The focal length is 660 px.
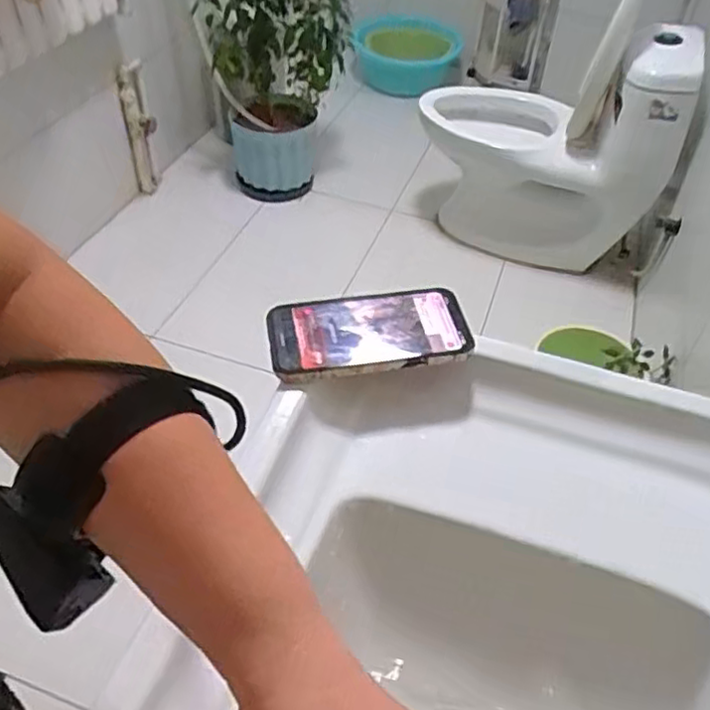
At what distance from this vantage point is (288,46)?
66.63 inches

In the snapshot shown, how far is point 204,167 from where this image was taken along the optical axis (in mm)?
2172

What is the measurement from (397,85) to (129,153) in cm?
85.3

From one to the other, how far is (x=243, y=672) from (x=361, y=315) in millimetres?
351

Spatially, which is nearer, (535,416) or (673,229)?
(535,416)

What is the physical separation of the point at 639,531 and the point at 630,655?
0.088 m

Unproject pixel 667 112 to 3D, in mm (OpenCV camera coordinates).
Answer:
(621, -481, 1292)

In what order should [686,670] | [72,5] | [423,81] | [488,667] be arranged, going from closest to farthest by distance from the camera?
[686,670] → [488,667] → [72,5] → [423,81]

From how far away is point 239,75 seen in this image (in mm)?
1771

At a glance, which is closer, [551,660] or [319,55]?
[551,660]

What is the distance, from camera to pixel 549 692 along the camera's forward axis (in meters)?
0.460

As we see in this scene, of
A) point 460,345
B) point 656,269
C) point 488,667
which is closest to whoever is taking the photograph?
point 488,667

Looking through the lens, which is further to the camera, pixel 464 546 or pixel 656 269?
pixel 656 269

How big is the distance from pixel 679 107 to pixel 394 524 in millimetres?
1167

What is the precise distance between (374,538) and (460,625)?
86 millimetres

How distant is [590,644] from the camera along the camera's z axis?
1.490ft

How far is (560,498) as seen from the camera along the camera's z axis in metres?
0.511

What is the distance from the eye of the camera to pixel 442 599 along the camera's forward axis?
0.486m

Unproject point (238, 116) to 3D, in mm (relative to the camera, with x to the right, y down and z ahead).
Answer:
(-322, -663, 1833)

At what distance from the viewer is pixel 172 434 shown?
281 mm

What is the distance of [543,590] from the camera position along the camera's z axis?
466 mm

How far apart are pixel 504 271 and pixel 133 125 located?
43.19 inches

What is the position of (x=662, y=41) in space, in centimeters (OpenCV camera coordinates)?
(62.6, -63.7, 131.7)
